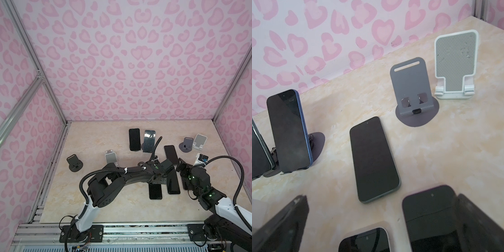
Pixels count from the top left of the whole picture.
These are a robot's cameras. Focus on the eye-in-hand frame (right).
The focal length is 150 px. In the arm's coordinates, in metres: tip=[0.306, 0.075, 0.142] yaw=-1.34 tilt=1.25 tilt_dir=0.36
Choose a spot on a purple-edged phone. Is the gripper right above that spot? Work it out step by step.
Purple-edged phone: at (431, 217)
Going straight down, the gripper lands at: (415, 235)
Offset right in the image ≈ 0.022 m
Offset up in the image ≈ 0.015 m
Image right, in the arm's axes = (cos(yaw), sin(yaw)) = (cos(-1.34), sin(-1.34)) = (0.229, -0.973)
Image up, in the arm's axes = (-sin(yaw), cos(yaw)) = (0.973, 0.229)
Move = offset right * image right + offset up * image up = 0.022 * (0.229, -0.973) + 0.015 * (0.973, 0.229) = (0.020, -0.018) m
New position = tip + move = (0.306, 0.075) + (0.020, -0.018) = (0.326, 0.057) m
Length of the move = sqrt(0.020^2 + (-0.018)^2) = 0.027 m
Lined up (within 0.02 m)? 0.027 >= 0.02, so no
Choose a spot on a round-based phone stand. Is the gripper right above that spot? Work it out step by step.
Round-based phone stand: at (316, 145)
Going straight down, the gripper lands at: (415, 235)
Offset right in the image ≈ -0.195 m
Offset up in the image ≈ 0.166 m
Image right, in the arm's axes = (cos(yaw), sin(yaw)) = (cos(-1.34), sin(-1.34)) = (0.229, -0.973)
Image up, in the arm's axes = (-sin(yaw), cos(yaw)) = (0.973, 0.229)
Move = offset right * image right + offset up * image up = -0.195 * (0.229, -0.973) + 0.166 * (0.973, 0.229) = (0.117, 0.228) m
New position = tip + move = (0.306, 0.075) + (0.117, 0.228) = (0.423, 0.303) m
Length of the move = sqrt(0.117^2 + 0.228^2) = 0.256 m
Lined up (within 0.02 m)? 0.256 >= 0.02, so no
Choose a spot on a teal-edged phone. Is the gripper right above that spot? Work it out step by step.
Teal-edged phone: at (374, 159)
Going straight down, the gripper lands at: (415, 235)
Offset right in the image ≈ -0.053 m
Offset up in the image ≈ 0.104 m
Image right, in the arm's axes = (cos(yaw), sin(yaw)) = (cos(-1.34), sin(-1.34)) = (0.229, -0.973)
Image up, in the arm's axes = (-sin(yaw), cos(yaw)) = (0.973, 0.229)
Move = offset right * image right + offset up * image up = -0.053 * (0.229, -0.973) + 0.104 * (0.973, 0.229) = (0.089, 0.075) m
New position = tip + move = (0.306, 0.075) + (0.089, 0.075) = (0.395, 0.150) m
Length of the move = sqrt(0.089^2 + 0.075^2) = 0.116 m
Lined up (within 0.02 m)? 0.116 >= 0.02, so no
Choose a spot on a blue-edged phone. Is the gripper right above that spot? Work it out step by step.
Blue-edged phone: at (289, 131)
Going straight down, the gripper lands at: (415, 235)
Offset right in the image ≈ -0.207 m
Offset up in the image ≈ 0.158 m
Image right, in the arm's axes = (cos(yaw), sin(yaw)) = (cos(-1.34), sin(-1.34)) = (0.229, -0.973)
Image up, in the arm's axes = (-sin(yaw), cos(yaw)) = (0.973, 0.229)
Move = offset right * image right + offset up * image up = -0.207 * (0.229, -0.973) + 0.158 * (0.973, 0.229) = (0.106, 0.238) m
New position = tip + move = (0.306, 0.075) + (0.106, 0.238) = (0.412, 0.313) m
Length of the move = sqrt(0.106^2 + 0.238^2) = 0.261 m
Lined up (within 0.02 m)? 0.261 >= 0.02, so no
